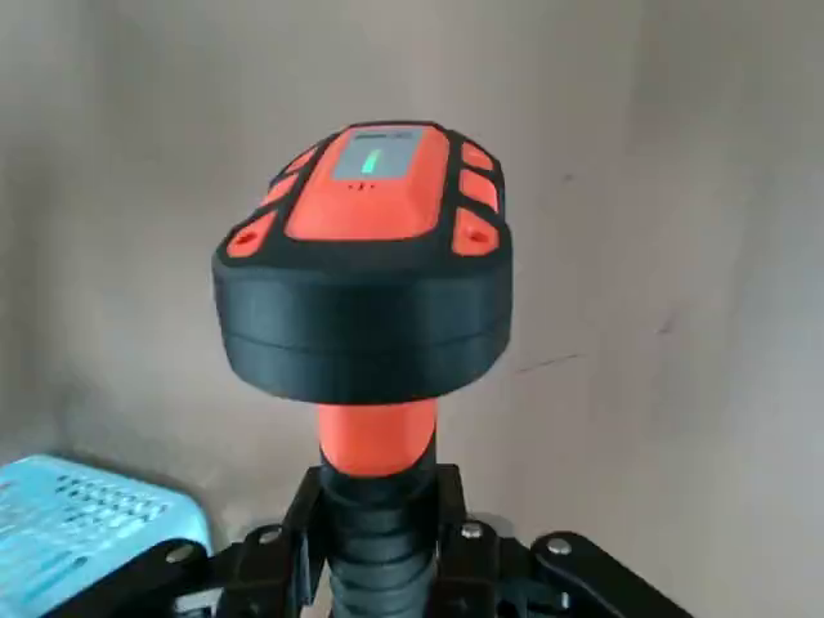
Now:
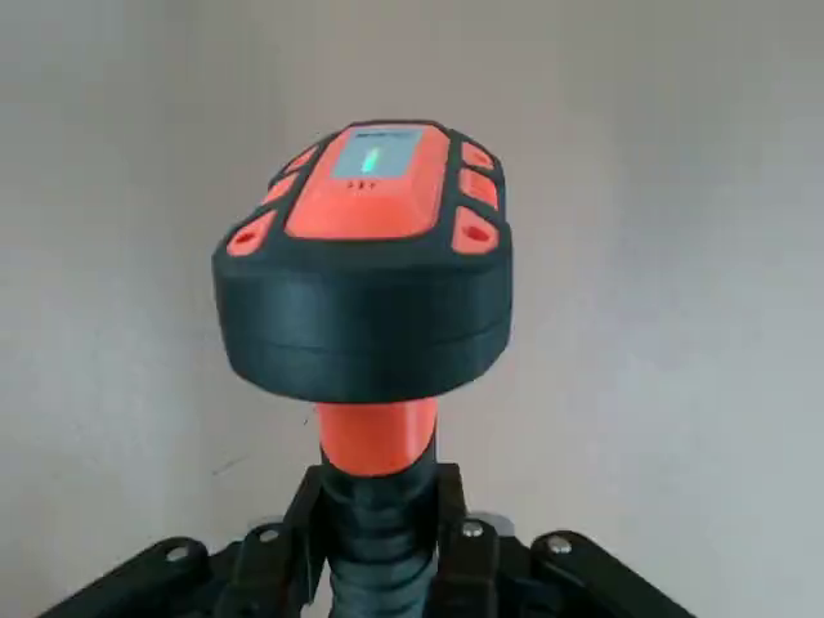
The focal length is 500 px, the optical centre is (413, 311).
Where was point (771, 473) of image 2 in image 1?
out of view
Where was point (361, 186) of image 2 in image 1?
moved
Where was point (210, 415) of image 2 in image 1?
[551, 291]
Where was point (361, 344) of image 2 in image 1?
moved
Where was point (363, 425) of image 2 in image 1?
moved
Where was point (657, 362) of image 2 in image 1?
out of view
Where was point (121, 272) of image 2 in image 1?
[482, 97]
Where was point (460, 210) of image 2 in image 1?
moved
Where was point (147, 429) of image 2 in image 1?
hidden
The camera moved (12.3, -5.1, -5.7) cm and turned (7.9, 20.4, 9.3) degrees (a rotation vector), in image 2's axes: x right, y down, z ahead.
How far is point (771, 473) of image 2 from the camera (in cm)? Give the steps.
In image 1: out of view, so can't triangulate
Estimated depth ≈ 37.2 cm
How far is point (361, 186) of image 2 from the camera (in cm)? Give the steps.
In image 1: it moved, so can't triangulate
Estimated depth ≈ 11.3 cm
